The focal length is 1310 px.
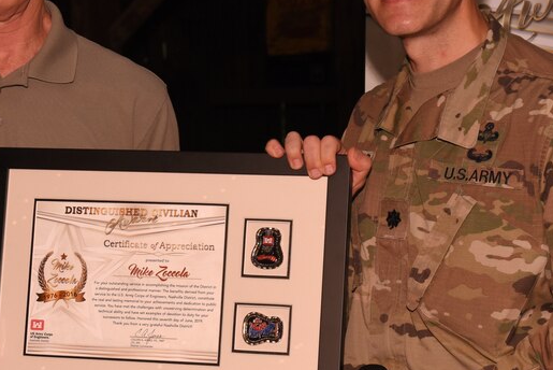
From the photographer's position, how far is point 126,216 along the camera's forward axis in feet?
7.00

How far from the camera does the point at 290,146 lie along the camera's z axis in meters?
2.06

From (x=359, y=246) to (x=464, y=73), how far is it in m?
0.34

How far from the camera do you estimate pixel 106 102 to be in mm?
2329

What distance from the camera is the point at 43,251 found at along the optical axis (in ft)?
7.05

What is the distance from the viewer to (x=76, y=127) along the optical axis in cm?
230

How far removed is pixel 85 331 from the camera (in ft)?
6.95

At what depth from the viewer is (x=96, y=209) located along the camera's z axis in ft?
7.03

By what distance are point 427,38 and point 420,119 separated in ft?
0.46

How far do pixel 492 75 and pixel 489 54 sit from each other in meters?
0.05

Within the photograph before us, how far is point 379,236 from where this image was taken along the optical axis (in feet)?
7.33

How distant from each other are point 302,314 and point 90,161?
43 centimetres

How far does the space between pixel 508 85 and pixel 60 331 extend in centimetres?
83

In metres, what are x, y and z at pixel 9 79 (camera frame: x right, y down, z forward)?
(-0.47, -0.19, 2.29)

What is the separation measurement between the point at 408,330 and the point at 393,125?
0.36 m

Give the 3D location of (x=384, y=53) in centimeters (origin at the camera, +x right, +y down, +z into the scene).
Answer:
(27, -32, 326)

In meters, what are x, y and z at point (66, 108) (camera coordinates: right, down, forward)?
(-0.37, -0.14, 2.30)

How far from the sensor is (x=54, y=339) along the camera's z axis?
2116 mm
